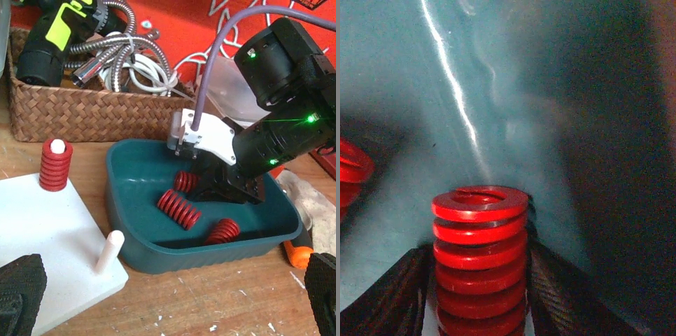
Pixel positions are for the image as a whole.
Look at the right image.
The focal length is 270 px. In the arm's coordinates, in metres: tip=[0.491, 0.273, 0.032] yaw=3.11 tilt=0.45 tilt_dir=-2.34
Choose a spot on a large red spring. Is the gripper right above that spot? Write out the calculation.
Large red spring: pixel (479, 258)
Going straight down, the gripper lands at: (478, 260)
Error right in the image ≈ -0.006 m
Error up in the image ≈ 0.012 m
Image right, in the arm's axes = (cos(yaw), sin(yaw)) = (cos(3.11), sin(3.11)) = (-1.000, 0.032)
Image up, in the arm's axes = (-sin(yaw), cos(yaw)) = (-0.032, -1.000)
Move = error right × image right + error up × image up = -0.006 × (-1.000, 0.032) + 0.012 × (-0.032, -1.000) = (0.006, -0.012) m
New position = tip + move = (0.491, 0.273) + (0.006, -0.012) = (0.497, 0.261) m
Distance to move = √(0.006² + (-0.012)²) = 0.013 m
Lined up (within 0.02 m)? 0.013 < 0.02, so yes
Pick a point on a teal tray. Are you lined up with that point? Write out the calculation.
Teal tray: pixel (464, 84)
Going straight down, the gripper lands at: (478, 260)
Error right in the image ≈ -0.004 m
Error up in the image ≈ 0.060 m
Image right, in the arm's axes = (cos(yaw), sin(yaw)) = (cos(3.11), sin(3.11)) = (-1.000, 0.032)
Image up, in the arm's axes = (-sin(yaw), cos(yaw)) = (-0.032, -1.000)
Move = error right × image right + error up × image up = -0.004 × (-1.000, 0.032) + 0.060 × (-0.032, -1.000) = (0.002, -0.060) m
New position = tip + move = (0.491, 0.273) + (0.002, -0.060) = (0.493, 0.213) m
Distance to move = √(0.002² + (-0.060)²) = 0.060 m
Lined up (within 0.02 m)? 0.060 ≥ 0.02, so no
